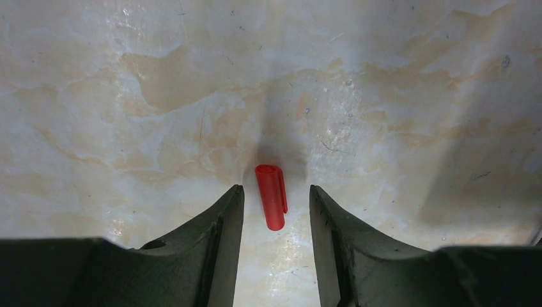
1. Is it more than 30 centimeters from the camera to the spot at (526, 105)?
Nope.
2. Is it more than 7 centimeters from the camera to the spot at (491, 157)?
Yep.
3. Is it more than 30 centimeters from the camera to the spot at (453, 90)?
Nope.
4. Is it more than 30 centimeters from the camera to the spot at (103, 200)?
Nope.
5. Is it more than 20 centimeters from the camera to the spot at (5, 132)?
Nope.
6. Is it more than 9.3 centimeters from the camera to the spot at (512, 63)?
Yep.
